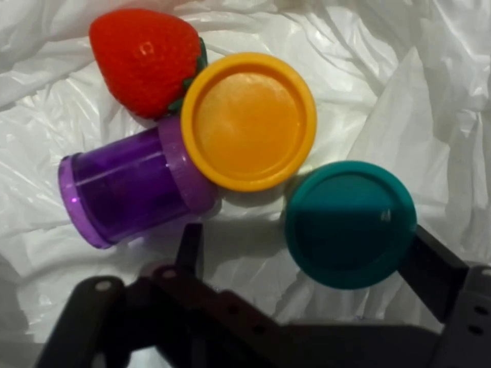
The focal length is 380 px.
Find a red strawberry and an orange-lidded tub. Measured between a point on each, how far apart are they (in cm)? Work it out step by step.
Red strawberry: at (145, 61), depth ≈ 15.1 cm
Orange-lidded tub: at (248, 121), depth ≈ 14.5 cm
Offset across the image ≈ 4.9 cm
Depth offset = 15.1 − 14.5 = 0.6 cm
Straight-line distance = √(offset across the image² + depth offset²) = √(4.9² + 0.6²) = 4.9 cm
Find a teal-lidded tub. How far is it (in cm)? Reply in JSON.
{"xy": [350, 224], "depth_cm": 15.1}
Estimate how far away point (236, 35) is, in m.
0.18
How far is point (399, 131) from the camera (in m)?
0.17
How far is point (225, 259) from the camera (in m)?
0.20
